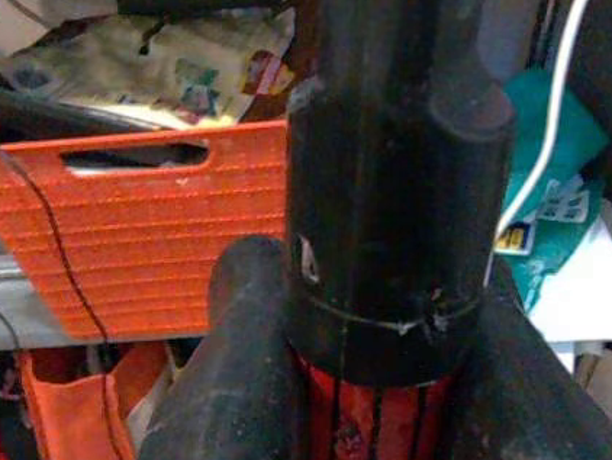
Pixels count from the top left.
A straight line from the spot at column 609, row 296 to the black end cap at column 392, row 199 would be 53 centimeters long.
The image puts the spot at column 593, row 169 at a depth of 71 centimeters.
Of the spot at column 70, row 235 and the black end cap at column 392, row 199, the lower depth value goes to the black end cap at column 392, row 199.
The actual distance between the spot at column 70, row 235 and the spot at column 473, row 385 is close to 45 centimeters.
